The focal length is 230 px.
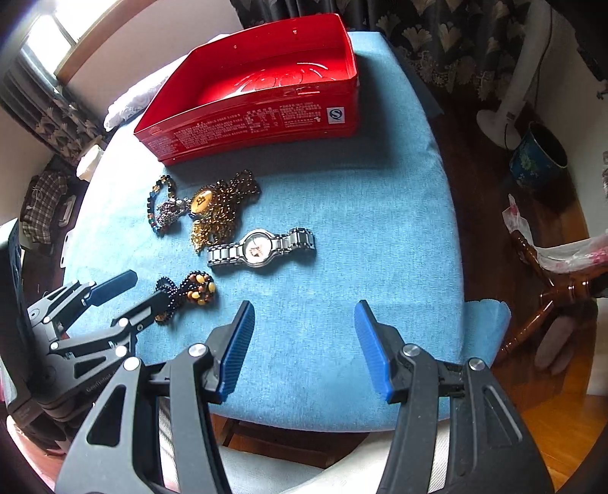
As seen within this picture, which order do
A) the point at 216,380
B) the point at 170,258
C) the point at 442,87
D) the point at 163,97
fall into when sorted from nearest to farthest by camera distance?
the point at 216,380 < the point at 170,258 < the point at 163,97 < the point at 442,87

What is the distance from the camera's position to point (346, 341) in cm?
15.4

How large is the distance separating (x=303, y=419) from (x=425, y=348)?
0.338ft

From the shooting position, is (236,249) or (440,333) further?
(236,249)

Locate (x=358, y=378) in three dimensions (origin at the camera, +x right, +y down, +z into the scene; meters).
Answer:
(0.037, 0.090, 0.143)

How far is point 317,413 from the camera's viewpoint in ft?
0.456

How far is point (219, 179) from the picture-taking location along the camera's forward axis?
8.71 inches

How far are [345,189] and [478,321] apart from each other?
0.241 metres

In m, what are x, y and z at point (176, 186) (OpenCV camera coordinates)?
(-0.149, -0.073, 0.232)

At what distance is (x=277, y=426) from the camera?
146 mm

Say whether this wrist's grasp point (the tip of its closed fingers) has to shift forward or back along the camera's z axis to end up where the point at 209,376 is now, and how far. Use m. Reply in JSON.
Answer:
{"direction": "back", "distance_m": 0.064}

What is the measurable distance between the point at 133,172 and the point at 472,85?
1.297 metres

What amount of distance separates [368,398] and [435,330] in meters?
0.068

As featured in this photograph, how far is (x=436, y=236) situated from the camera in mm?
163

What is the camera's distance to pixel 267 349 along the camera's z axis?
0.530 ft

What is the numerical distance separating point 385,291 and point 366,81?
0.252 metres

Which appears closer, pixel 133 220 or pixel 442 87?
pixel 133 220

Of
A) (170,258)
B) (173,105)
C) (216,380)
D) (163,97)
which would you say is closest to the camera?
(216,380)

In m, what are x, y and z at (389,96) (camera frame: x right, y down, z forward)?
(0.098, -0.178, 0.216)

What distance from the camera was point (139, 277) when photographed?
0.206 m

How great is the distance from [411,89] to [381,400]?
328mm

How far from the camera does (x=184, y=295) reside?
0.583 feet

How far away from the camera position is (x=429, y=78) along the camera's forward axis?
0.729 metres

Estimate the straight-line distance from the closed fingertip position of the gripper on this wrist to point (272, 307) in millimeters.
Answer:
50

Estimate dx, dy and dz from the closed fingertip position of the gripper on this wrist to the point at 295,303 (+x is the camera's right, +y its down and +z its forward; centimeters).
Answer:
(-0.8, 0.3, 4.0)

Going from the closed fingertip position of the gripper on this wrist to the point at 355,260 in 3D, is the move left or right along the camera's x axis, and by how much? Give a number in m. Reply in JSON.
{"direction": "right", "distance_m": 0.036}

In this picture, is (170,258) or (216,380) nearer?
(216,380)
